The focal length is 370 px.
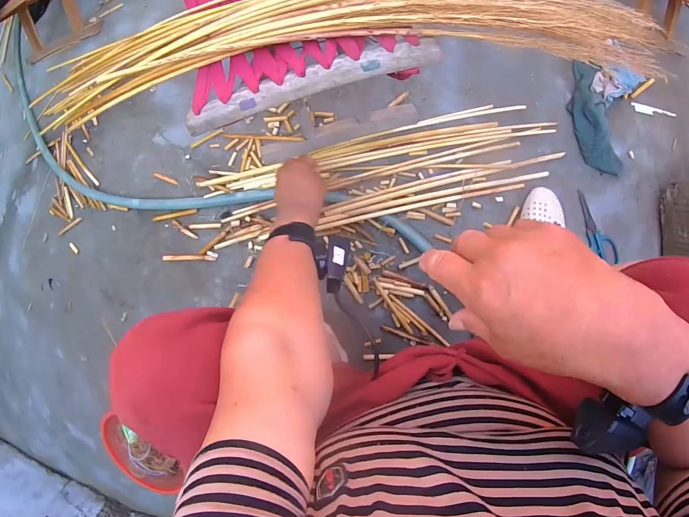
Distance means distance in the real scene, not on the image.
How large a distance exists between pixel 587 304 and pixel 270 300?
257mm

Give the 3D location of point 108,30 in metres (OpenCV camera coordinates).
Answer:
(-0.592, -0.599, 0.652)

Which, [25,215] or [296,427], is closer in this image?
[296,427]

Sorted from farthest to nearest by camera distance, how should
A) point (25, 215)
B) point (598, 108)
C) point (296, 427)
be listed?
1. point (25, 215)
2. point (598, 108)
3. point (296, 427)

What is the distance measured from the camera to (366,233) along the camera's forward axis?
65.7 cm

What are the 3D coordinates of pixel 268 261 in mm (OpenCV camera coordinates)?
(-80, 3, 378)

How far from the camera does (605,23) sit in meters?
0.25

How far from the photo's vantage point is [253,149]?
65.2cm

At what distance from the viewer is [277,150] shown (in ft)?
2.10

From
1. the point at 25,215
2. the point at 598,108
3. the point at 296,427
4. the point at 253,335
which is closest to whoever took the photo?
the point at 296,427

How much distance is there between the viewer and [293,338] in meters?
0.31

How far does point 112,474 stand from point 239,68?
1242 mm

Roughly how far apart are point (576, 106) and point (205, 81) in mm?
648

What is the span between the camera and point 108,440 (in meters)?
0.70

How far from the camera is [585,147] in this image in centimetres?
57.9

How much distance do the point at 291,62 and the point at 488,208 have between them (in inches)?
17.23

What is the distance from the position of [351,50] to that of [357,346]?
523mm

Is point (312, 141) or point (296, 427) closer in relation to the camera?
point (296, 427)

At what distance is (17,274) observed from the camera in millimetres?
774

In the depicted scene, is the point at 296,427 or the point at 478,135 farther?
the point at 478,135

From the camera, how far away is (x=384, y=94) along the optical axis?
604 mm

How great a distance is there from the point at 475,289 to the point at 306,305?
0.20 meters

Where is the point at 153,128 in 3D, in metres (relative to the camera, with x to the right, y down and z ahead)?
(-0.402, -0.284, 0.668)
